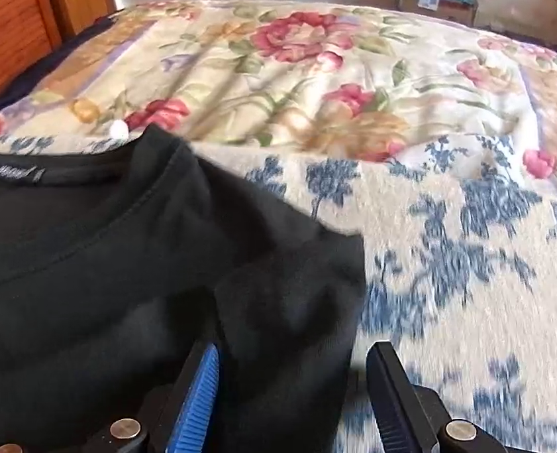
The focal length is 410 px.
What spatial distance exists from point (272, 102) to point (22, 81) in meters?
0.64

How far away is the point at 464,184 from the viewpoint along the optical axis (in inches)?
6.82

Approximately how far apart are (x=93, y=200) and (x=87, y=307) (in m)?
0.06

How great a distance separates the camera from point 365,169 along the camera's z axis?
184mm

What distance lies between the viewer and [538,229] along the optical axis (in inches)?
6.06

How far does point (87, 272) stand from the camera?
6.03 inches

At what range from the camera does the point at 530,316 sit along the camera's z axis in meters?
0.13

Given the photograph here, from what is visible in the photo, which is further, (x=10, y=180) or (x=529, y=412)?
(x=10, y=180)

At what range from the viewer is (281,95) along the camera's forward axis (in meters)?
0.71

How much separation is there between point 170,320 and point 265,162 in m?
0.09

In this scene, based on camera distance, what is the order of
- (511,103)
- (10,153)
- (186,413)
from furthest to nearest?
(511,103) → (10,153) → (186,413)

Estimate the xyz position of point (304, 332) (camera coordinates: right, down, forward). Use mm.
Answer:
(8, 33, 123)

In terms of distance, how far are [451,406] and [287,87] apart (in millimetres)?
696

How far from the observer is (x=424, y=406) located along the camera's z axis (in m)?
0.08

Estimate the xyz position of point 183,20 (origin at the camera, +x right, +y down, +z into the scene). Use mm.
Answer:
(-268, -580, 1025)

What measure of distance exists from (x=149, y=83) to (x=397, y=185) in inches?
30.11

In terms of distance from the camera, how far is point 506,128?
0.65 m

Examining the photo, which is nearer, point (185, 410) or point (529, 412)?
point (185, 410)

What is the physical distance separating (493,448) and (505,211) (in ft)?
0.41

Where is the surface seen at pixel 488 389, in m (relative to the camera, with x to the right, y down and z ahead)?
(0.068, 0.052, 0.112)

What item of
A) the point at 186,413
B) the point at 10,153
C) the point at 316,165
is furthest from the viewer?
the point at 10,153

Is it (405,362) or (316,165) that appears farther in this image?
(316,165)

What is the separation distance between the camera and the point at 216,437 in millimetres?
105
